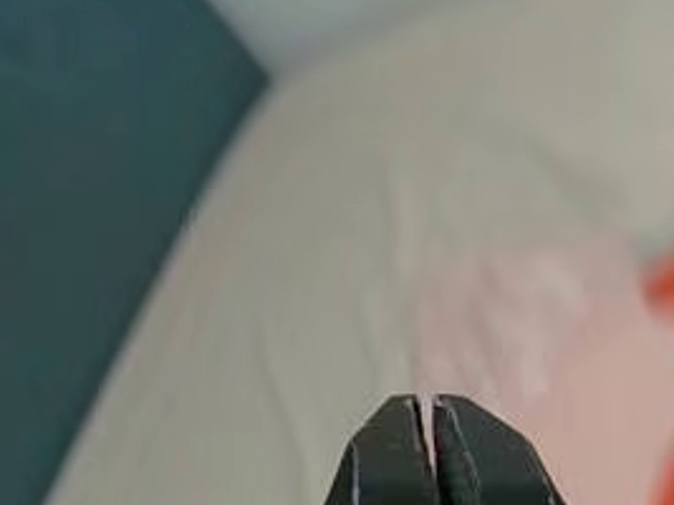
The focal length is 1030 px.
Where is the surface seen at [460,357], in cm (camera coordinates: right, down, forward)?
(7.8, 6.6, 63.9)

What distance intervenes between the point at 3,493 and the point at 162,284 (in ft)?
0.82

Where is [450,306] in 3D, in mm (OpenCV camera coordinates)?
(77, 38, 696)

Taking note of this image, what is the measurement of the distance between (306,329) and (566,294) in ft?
0.79

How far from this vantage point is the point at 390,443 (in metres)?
0.10

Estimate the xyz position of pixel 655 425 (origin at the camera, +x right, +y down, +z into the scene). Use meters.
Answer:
(0.150, 0.082, 0.479)

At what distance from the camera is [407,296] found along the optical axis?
2.436ft

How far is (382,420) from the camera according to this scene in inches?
4.07

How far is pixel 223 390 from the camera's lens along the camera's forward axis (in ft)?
2.63

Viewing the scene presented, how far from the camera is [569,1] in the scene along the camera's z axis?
0.90 meters

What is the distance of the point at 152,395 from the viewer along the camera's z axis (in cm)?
85.8

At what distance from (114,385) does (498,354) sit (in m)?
0.43

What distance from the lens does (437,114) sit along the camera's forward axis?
888 millimetres

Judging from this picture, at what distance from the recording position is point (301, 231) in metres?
0.89

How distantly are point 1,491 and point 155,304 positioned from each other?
22.2cm

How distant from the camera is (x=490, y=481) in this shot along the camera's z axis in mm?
85
